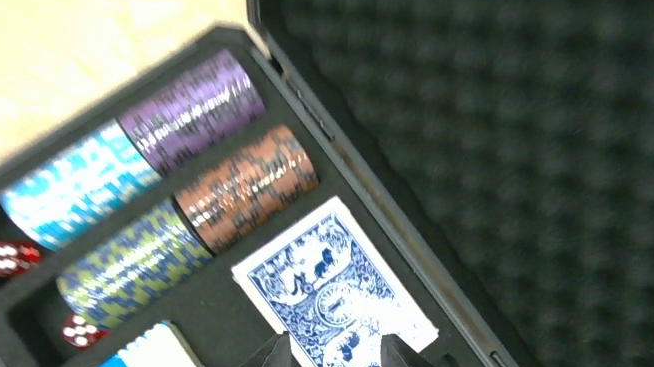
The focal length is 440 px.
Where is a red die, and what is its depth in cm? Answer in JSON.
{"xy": [9, 258], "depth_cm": 22.8}
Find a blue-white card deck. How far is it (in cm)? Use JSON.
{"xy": [327, 293], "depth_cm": 22.5}
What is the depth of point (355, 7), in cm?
22.7
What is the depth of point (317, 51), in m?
0.247
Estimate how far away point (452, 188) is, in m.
0.232
